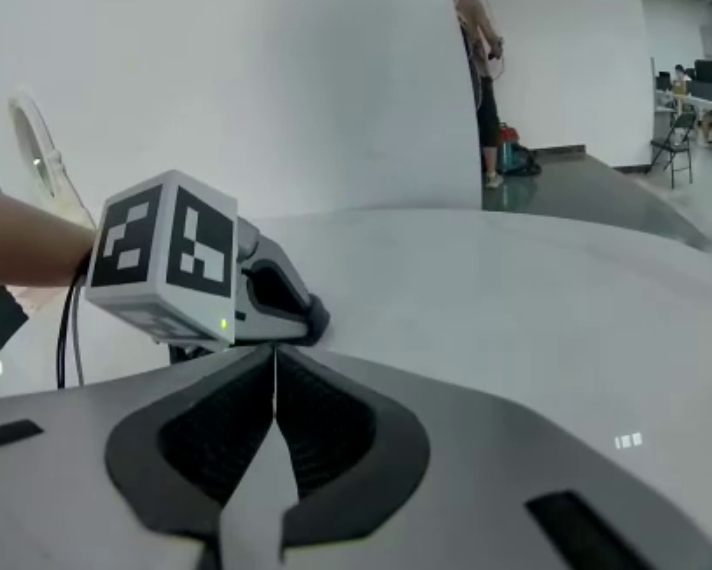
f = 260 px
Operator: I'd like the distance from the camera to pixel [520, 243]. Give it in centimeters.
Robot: 33.7cm
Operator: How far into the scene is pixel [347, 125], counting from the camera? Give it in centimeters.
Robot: 39.3cm
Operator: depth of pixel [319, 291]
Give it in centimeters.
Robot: 33.6cm
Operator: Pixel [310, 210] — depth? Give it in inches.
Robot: 20.5in
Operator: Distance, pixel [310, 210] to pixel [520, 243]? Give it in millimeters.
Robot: 373mm
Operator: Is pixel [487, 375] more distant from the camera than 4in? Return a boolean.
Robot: true
